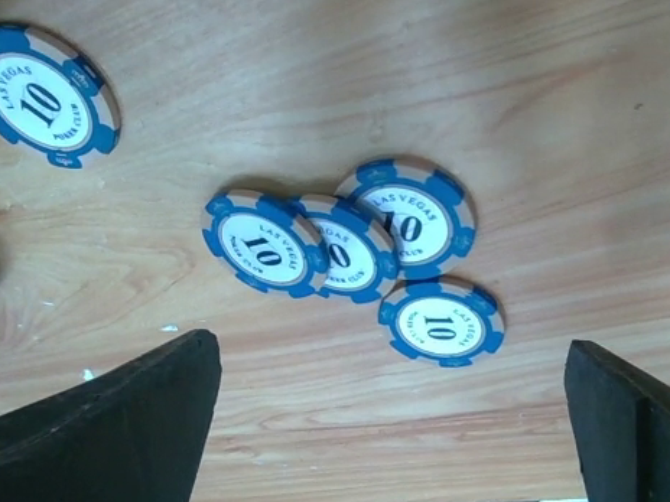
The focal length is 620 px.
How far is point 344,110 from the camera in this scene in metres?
0.152

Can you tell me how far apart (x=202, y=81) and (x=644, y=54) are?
4.01 inches

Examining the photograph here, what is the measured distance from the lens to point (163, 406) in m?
0.122

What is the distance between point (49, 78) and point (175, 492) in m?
0.106

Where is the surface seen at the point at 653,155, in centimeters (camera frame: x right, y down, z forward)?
(7.4, -2.3, 13.7)

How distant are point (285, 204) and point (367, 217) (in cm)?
2.2

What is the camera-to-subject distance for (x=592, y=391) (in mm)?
117

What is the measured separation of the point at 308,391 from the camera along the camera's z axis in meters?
0.239

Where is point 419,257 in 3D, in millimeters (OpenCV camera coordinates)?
(24, 2, 174)

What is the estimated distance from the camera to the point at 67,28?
157mm

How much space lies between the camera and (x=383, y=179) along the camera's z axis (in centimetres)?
15.9

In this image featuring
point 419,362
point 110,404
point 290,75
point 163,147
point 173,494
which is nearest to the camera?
point 110,404

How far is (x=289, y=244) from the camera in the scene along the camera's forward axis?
0.177 meters

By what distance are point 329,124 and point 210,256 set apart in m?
0.067

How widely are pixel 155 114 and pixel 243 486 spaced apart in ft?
0.685

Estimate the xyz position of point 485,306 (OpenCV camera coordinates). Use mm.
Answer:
(45, 16, 180)

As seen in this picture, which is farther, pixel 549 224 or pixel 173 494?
pixel 549 224

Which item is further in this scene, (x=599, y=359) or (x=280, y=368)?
(x=280, y=368)

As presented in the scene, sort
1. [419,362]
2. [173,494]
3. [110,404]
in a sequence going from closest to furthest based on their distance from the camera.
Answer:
[110,404] < [173,494] < [419,362]

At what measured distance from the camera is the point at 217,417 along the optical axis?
27.0 cm

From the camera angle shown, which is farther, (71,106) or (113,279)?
(113,279)

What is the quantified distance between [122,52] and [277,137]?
4.1 cm

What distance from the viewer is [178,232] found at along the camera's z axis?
0.646 ft
